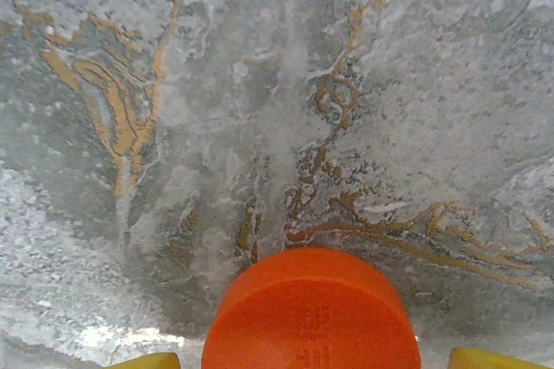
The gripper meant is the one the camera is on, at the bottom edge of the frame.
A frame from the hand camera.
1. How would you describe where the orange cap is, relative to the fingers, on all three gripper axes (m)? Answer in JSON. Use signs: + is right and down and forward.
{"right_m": -0.001, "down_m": -0.009, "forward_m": -0.006}
